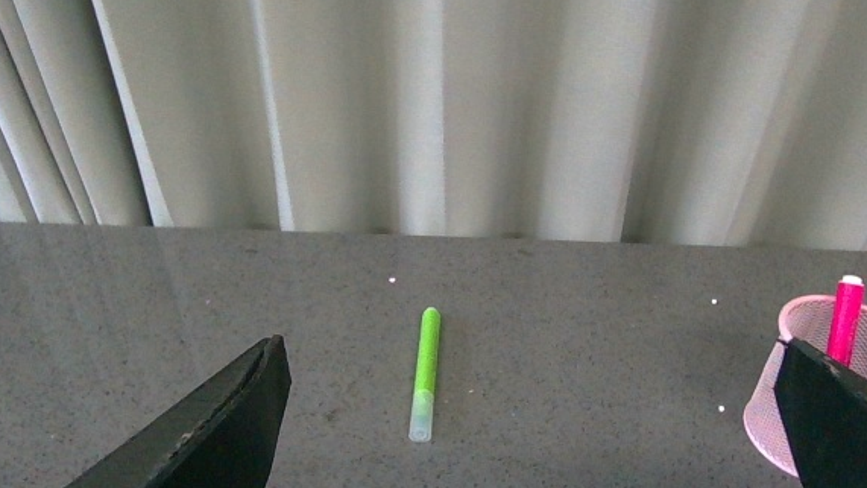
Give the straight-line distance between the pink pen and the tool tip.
The pink pen is located 33.1cm from the end effector's fingertips.
